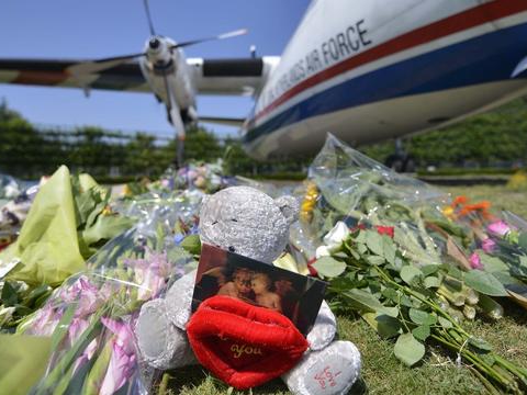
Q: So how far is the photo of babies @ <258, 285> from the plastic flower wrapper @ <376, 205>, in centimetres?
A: The direct distance between the photo of babies @ <258, 285> and the plastic flower wrapper @ <376, 205> works out to 35.1 centimetres.
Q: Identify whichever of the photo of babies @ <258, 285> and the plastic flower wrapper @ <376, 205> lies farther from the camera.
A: For the photo of babies @ <258, 285> versus the plastic flower wrapper @ <376, 205>, the deeper object is the plastic flower wrapper.
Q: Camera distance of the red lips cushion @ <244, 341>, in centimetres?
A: From where the picture was taken, the red lips cushion @ <244, 341> is about 45.7 centimetres away.
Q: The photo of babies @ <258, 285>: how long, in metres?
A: A ruler laid along the photo of babies @ <258, 285> would read about 0.138 metres.
